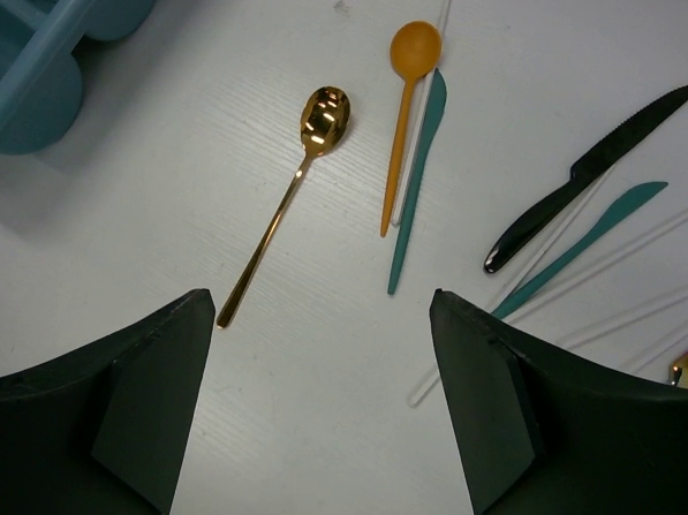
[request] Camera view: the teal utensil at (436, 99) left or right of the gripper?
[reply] Right.
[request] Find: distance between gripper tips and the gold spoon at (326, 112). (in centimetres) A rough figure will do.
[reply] 23 cm.
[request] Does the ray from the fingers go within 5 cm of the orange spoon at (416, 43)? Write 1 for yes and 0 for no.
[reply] 0
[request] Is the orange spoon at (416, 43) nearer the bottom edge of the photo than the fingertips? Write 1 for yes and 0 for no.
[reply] 0.
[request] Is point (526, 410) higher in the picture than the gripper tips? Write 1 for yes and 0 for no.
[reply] 0.
